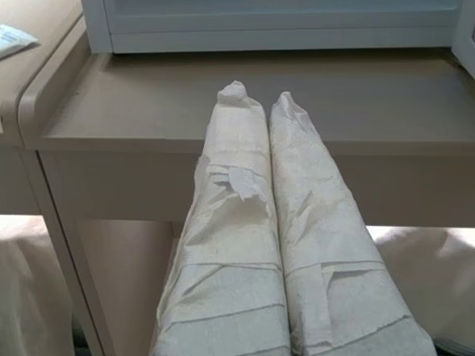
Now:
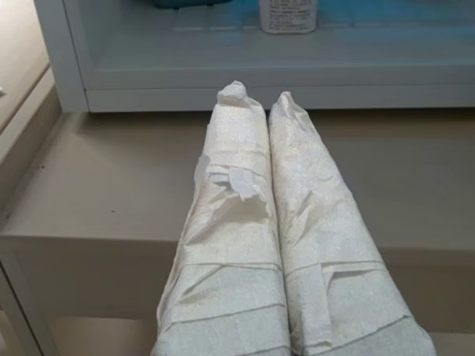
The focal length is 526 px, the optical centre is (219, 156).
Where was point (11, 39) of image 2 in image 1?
[40, 4]
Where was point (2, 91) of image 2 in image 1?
[37, 42]
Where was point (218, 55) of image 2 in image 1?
[218, 6]
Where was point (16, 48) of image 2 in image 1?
[46, 10]
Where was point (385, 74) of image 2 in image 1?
[351, 19]
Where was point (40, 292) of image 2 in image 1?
[74, 195]
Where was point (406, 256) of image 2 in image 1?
[363, 149]
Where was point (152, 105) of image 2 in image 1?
[164, 47]
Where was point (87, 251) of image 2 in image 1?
[115, 151]
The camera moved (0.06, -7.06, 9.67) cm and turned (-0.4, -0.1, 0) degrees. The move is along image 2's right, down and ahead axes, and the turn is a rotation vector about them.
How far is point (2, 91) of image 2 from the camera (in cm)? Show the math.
In image 1: (37, 42)
Lens distortion: small
Corrected for the turn = (37, 42) rotated by (0.4, 0.1, 0) degrees = (38, 38)
Shift in y = 38 − 91 = -53 px
Pixels from centre = 38 − 156 = -118 px
Depth = (focal length × move down − pixels from centre × move ahead) / shift = (526 × (-7.06) − (-118) × 9.67) / (-53) = (-3713.56 − (-1141.06)) / (-53) = -2572.5 / (-53) = 48.5 cm
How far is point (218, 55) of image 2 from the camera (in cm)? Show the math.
In image 1: (218, 6)
Lens distortion: small
Corrected for the turn = (218, 6) rotated by (0.4, 0.1, 0) degrees = (219, 2)
Shift in y = 2 − 55 = -53 px
Pixels from centre = 2 − 156 = -154 px
Depth = (focal length × move down − pixels from centre × move ahead) / shift = (526 × (-7.06) − (-154) × 9.67) / (-53) = (-3713.56 − (-1489.18)) / (-53) = -2224.38 / (-53) = 42.0 cm
